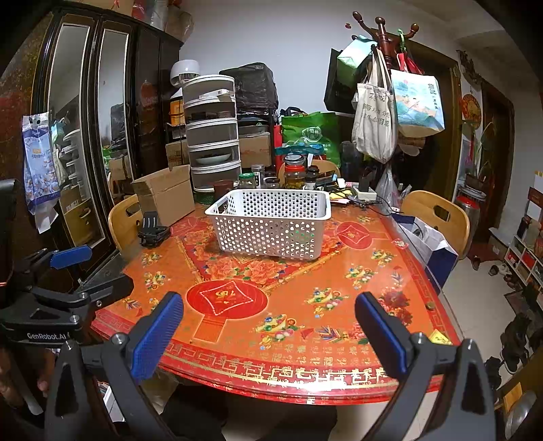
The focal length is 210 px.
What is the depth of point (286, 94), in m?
1.392
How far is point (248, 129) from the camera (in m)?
1.164
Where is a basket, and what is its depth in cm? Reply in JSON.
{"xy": [264, 222], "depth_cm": 47.2}
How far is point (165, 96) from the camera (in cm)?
116.2
